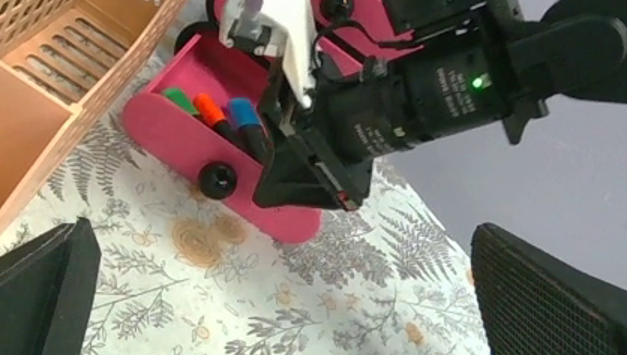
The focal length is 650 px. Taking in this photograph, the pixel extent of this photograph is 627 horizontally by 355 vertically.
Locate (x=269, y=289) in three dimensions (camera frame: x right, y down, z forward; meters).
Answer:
(-0.034, 0.083, 0.483)

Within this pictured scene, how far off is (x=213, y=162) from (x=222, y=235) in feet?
0.187

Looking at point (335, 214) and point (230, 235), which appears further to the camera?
point (335, 214)

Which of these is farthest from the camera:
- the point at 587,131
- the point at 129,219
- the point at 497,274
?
the point at 587,131

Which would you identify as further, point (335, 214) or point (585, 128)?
point (585, 128)

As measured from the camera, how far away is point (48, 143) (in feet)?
1.069

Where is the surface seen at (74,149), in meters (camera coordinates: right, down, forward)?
(-0.171, -0.021, 0.454)

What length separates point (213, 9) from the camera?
0.582 meters

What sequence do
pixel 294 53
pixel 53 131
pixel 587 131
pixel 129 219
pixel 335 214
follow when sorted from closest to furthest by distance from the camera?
pixel 53 131
pixel 294 53
pixel 129 219
pixel 335 214
pixel 587 131

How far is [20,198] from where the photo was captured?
338 millimetres

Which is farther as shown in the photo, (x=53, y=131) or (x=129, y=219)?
(x=129, y=219)

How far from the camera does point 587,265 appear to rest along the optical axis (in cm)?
75.2

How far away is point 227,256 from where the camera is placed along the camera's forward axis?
479 millimetres

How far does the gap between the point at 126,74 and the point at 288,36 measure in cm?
17.1

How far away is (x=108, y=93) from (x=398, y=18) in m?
0.211

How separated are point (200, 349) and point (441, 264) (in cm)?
35.0

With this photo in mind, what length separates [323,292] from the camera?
52.3 centimetres

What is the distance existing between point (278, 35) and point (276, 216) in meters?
0.183

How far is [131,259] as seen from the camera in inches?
16.39

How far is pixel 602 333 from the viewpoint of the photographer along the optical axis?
8.9 centimetres

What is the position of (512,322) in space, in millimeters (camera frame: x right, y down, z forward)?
(37, 27, 124)

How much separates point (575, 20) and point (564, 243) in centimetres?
48.5

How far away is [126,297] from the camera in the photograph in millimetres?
393
